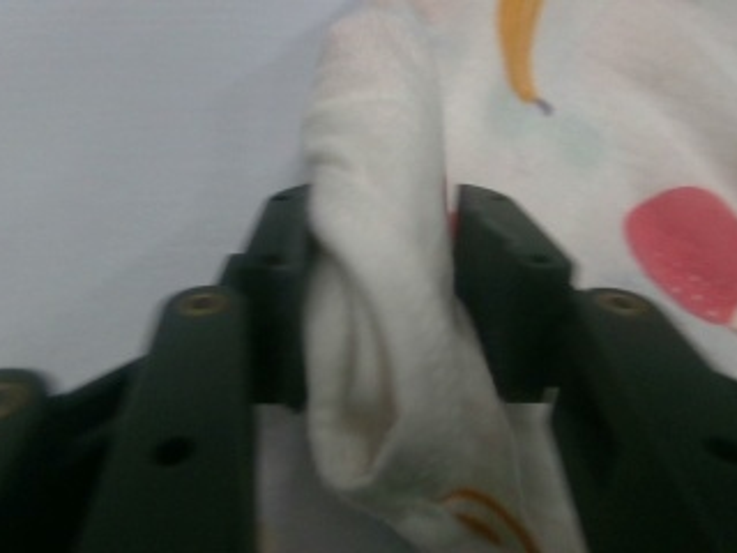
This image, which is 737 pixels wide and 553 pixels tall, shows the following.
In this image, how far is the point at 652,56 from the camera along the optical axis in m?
0.123

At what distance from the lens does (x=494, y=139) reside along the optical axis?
10.7cm

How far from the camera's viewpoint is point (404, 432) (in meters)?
0.082

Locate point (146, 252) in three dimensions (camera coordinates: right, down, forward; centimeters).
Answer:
(-4.6, -0.5, 10.2)

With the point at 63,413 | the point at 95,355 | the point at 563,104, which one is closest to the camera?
the point at 63,413

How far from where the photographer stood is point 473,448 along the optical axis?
87mm

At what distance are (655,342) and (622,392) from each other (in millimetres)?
13

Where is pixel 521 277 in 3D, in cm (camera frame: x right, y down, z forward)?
(2.3, 0.0, 7.7)

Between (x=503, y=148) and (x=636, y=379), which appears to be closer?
(x=636, y=379)

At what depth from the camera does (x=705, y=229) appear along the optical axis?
109 millimetres

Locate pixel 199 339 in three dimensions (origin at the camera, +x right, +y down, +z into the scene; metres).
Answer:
(-0.024, 0.009, 0.068)

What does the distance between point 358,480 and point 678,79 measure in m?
0.117

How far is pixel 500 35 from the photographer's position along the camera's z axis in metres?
0.110

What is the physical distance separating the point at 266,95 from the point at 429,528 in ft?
0.315

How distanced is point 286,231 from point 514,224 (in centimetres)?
3.9

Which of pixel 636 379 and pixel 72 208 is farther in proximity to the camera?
pixel 72 208

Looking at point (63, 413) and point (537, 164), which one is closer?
point (63, 413)

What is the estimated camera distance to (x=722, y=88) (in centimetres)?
12.1

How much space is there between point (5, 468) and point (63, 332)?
0.051 meters

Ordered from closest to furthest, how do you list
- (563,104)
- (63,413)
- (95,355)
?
(63,413) < (95,355) < (563,104)

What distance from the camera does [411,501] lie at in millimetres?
84

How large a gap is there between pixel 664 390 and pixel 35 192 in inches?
4.58

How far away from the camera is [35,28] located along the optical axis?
0.109 metres
